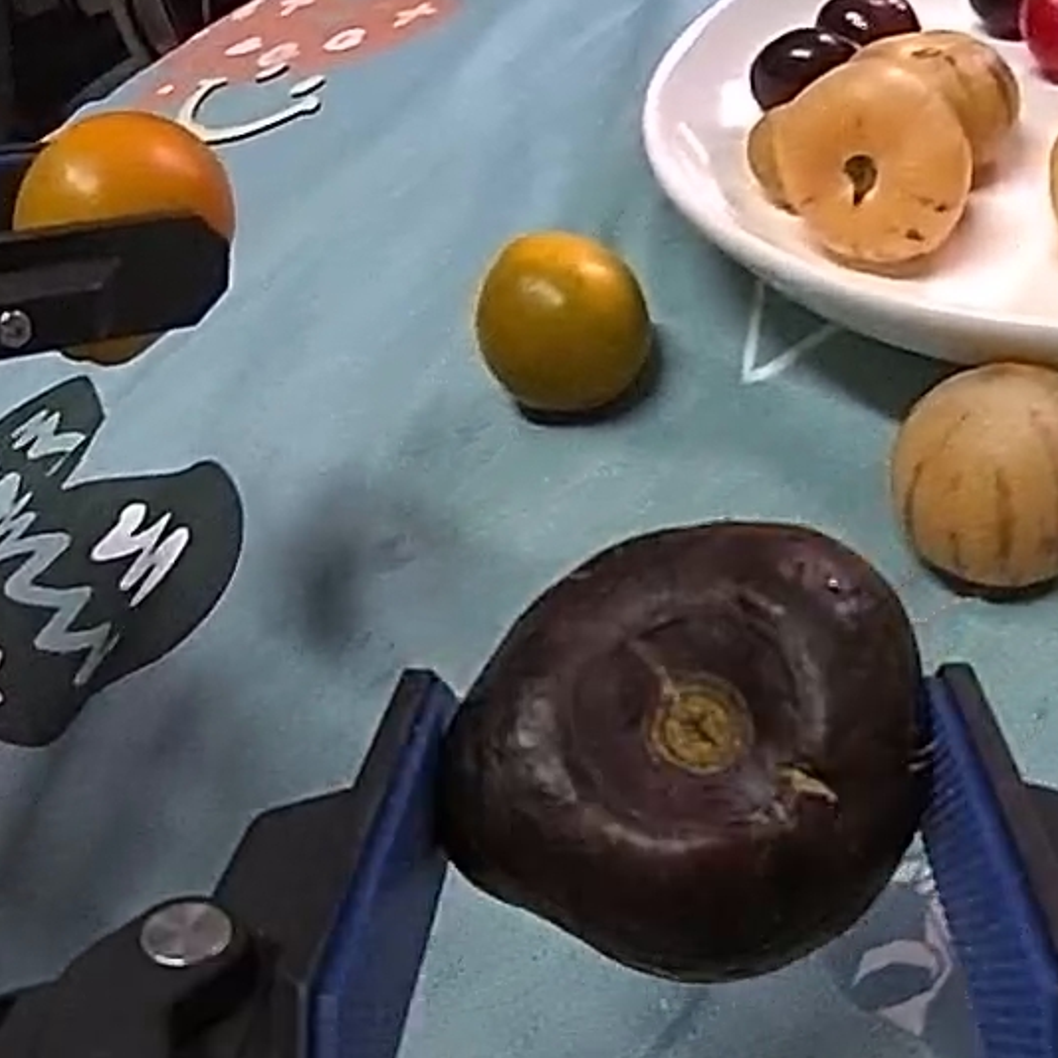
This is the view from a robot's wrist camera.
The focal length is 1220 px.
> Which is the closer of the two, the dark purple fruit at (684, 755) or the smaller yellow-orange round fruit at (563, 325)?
The dark purple fruit
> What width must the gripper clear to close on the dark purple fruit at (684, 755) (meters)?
About 0.043 m
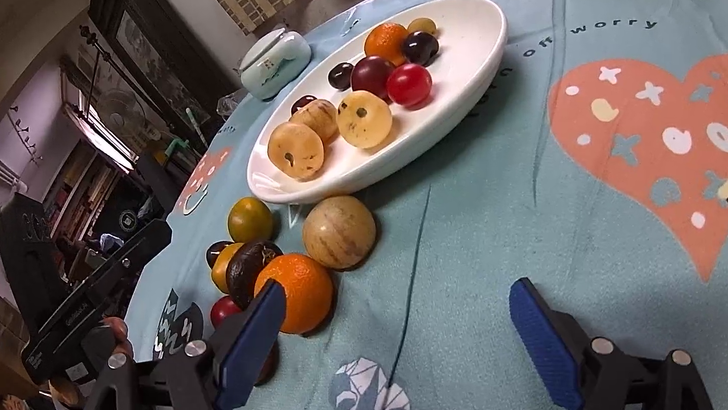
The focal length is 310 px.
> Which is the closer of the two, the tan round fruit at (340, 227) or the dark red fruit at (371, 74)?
The tan round fruit
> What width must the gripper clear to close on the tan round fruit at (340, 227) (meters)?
About 0.038 m
